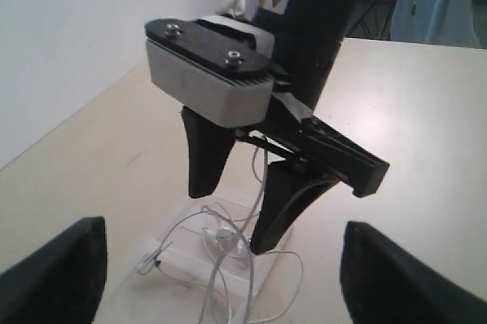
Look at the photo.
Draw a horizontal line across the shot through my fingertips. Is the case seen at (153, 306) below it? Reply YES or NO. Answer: YES
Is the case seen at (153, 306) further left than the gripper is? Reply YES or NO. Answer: YES
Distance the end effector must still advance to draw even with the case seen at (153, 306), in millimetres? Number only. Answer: 155
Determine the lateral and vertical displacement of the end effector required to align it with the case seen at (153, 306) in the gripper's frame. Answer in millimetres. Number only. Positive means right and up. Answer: [-59, -166]
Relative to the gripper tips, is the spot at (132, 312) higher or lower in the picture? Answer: lower
